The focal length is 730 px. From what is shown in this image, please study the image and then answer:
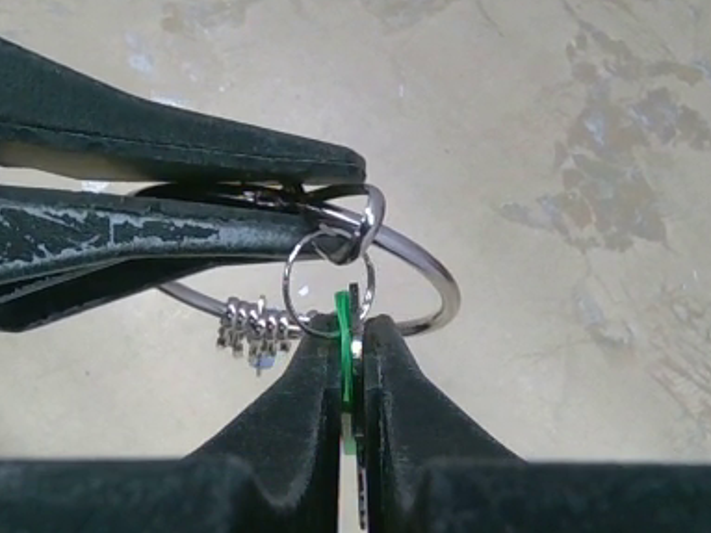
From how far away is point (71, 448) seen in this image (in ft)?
1.398

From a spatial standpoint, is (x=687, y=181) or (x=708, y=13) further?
(x=708, y=13)

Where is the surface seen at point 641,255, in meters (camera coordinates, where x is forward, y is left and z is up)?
(0.488, -0.192, 0.008)

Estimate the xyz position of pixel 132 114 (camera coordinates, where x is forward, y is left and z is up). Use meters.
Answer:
(0.109, 0.033, 0.023)

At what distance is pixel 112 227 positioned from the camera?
0.106 meters

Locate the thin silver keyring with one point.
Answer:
(437, 273)

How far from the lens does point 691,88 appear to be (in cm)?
52.7

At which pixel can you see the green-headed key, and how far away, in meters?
[346,324], 0.132 meters

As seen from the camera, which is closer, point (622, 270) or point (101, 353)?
point (101, 353)

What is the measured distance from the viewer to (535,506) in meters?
0.033

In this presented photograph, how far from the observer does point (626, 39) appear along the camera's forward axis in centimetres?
53.3

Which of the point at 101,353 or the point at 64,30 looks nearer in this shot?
the point at 101,353

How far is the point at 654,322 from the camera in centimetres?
47.7

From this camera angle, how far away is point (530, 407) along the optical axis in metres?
0.455

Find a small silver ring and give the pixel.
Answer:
[314,285]

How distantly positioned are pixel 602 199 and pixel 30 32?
0.407m

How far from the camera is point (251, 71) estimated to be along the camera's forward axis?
499 millimetres

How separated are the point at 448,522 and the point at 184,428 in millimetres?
422

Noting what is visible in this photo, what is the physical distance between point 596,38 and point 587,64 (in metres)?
0.024

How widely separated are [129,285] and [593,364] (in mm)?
381
